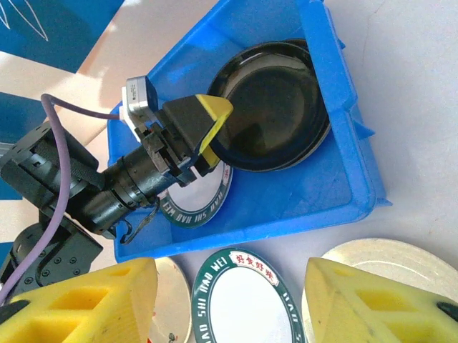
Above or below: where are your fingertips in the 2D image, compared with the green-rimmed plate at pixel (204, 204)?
below
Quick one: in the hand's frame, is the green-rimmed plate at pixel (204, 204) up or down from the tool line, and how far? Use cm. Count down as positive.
14.8
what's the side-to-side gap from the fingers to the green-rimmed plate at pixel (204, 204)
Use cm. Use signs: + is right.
-3.7
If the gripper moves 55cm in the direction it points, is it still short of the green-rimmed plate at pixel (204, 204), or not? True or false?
false
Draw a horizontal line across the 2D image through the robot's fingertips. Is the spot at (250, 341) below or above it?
below
